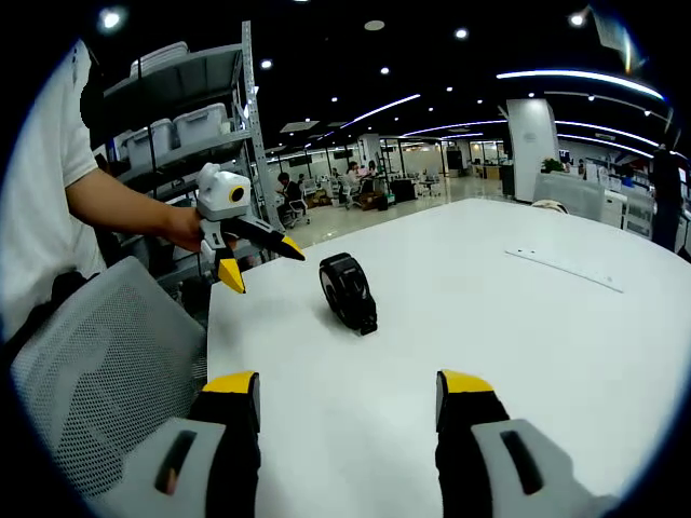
How far is pixel (x=334, y=181) beyond pixel (x=313, y=288) as seen from the camera?
(A) 1009.9 cm
(B) 459.6 cm
B
Am I right that pixel (x=275, y=407) is closer to the camera than pixel (x=316, y=167), or not?
(A) Yes
(B) No
A
How far away from the viewer does pixel (x=312, y=219) sit?
(A) 275.5 cm
(B) 457.3 cm
(C) 166.0 cm
(D) 758.9 cm
B
